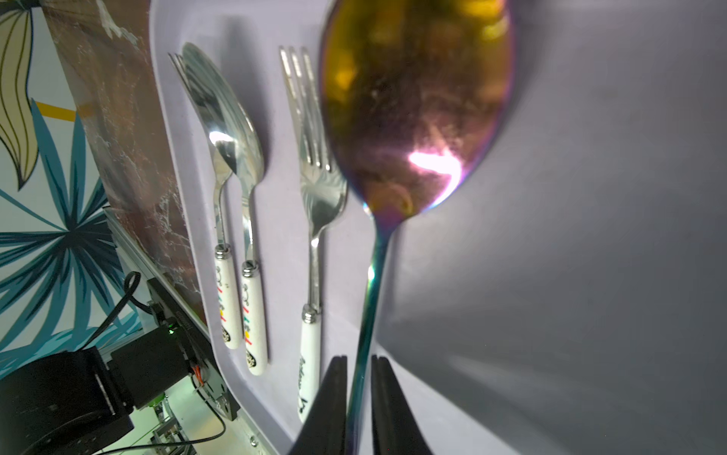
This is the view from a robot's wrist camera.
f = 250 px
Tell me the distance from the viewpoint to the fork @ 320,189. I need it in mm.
94 mm, roughly.
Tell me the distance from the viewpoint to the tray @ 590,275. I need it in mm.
55 mm, roughly.
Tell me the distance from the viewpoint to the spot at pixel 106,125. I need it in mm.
274 mm, roughly.
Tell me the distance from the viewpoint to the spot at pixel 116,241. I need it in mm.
455 mm, roughly.
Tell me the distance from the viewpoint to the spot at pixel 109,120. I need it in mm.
260 mm, roughly.
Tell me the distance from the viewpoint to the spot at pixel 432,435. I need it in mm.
101 mm, roughly.
